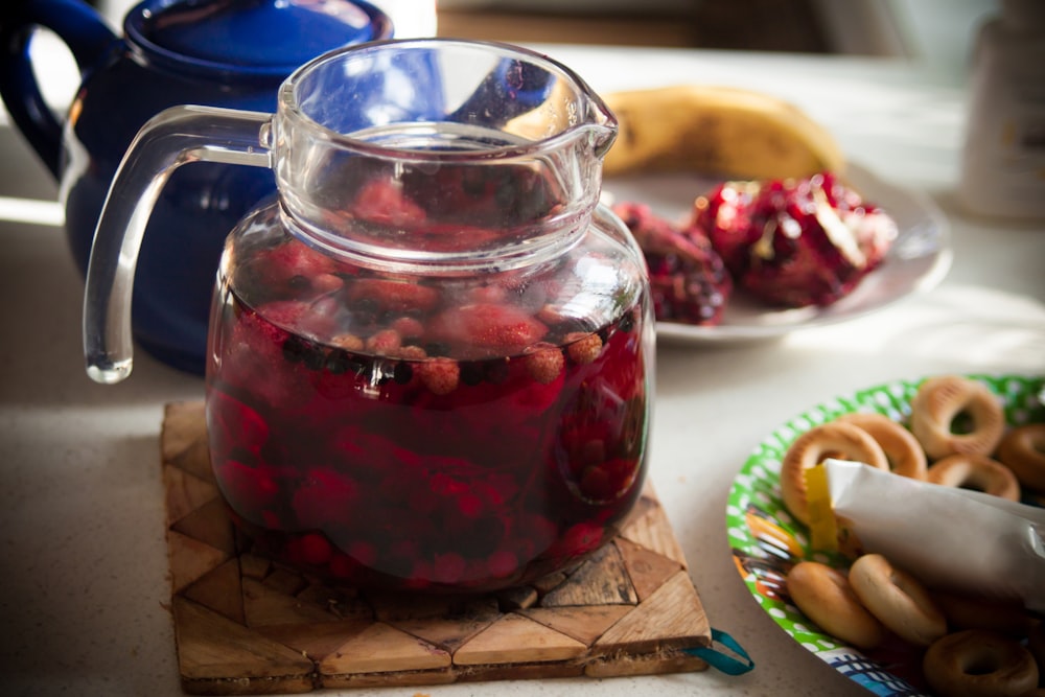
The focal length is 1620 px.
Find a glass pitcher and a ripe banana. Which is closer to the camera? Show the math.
Glass pitcher: pixel (411, 315), depth ≈ 45.5 cm
Ripe banana: pixel (716, 135), depth ≈ 79.1 cm
Compare the depths: 45.5 < 79.1
Answer: glass pitcher
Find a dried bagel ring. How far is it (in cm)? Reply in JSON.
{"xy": [819, 452], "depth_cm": 53.6}
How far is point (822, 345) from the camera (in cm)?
64.6
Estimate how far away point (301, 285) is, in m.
0.466
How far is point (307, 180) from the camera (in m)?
0.458
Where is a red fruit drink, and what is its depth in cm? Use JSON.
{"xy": [423, 418], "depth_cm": 45.1}
